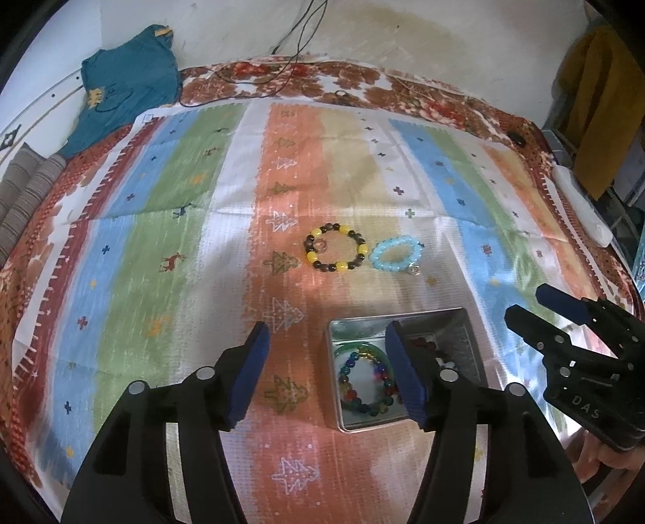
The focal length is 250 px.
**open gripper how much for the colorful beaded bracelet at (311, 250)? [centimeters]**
roughly 7.7 cm

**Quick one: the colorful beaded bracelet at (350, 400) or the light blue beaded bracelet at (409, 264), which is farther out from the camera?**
the light blue beaded bracelet

